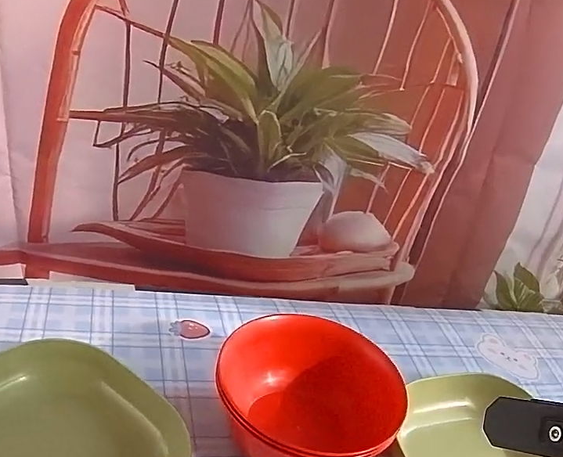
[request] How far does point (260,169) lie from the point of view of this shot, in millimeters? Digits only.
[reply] 564
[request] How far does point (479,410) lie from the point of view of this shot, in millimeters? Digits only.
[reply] 424
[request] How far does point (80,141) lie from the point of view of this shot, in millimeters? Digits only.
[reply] 509
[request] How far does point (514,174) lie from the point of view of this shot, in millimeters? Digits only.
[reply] 657
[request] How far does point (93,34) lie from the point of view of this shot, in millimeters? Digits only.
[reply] 461
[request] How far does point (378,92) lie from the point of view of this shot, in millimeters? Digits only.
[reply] 556
